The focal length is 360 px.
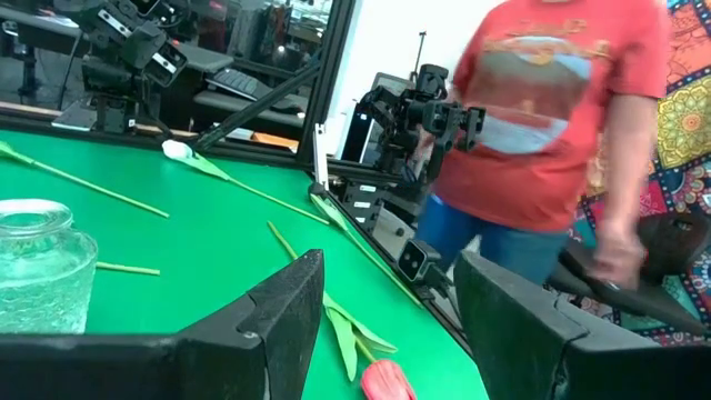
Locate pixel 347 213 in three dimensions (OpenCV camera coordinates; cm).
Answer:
(-2.2, 1.9, 65.2)

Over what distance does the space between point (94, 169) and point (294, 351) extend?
590mm

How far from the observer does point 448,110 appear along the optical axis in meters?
0.509

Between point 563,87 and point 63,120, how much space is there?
909 mm

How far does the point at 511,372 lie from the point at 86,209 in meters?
0.501

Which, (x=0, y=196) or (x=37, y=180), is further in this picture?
(x=37, y=180)

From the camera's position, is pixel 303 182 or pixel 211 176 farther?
pixel 303 182

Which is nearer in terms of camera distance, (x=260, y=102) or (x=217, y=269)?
(x=217, y=269)

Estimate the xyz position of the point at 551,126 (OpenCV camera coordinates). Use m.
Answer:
(0.389, -0.157, 0.724)

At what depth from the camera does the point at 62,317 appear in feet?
0.752

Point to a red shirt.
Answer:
(556, 111)

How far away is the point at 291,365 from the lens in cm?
7.1

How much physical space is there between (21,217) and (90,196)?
0.883 feet

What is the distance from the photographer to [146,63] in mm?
489

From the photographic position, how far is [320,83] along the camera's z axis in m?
0.752

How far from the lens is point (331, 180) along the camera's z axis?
2.893 ft

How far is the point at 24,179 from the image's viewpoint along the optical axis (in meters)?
0.441

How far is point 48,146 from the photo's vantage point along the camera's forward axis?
543 mm
